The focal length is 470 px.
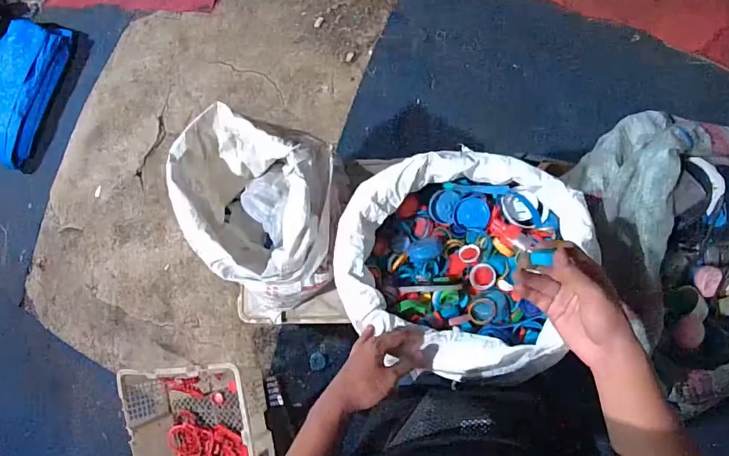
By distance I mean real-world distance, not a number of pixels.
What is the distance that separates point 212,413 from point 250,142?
26.49 inches

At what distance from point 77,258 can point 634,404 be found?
197.3cm

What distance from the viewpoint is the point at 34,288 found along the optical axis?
68.16 inches

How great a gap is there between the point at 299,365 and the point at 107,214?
0.98 meters

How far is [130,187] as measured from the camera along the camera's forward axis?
1.66 metres

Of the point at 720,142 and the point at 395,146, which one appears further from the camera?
the point at 395,146

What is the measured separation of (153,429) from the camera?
1.00 meters

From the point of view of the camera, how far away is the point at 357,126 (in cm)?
151.4

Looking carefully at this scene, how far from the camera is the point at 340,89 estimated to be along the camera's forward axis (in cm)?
153.4

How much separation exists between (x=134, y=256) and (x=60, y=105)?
0.83 metres

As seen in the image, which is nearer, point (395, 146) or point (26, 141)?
point (395, 146)

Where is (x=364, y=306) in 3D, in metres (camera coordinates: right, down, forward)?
(0.000, 0.110, 0.653)

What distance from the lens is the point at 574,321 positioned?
0.45 meters

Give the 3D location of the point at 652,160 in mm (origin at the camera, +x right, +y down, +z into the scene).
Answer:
(465, -121, 653)

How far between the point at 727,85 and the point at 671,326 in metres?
1.29

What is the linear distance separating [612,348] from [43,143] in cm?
222.9

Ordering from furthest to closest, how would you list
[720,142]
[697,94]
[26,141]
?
[26,141], [697,94], [720,142]

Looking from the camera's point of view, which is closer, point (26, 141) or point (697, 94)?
point (697, 94)

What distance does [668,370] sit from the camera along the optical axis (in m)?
0.62

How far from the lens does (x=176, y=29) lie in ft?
5.55

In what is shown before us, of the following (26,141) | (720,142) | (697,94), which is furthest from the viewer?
(26,141)

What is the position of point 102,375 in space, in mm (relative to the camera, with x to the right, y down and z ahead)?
(-1117, 572, 1649)

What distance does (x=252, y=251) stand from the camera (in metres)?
0.81
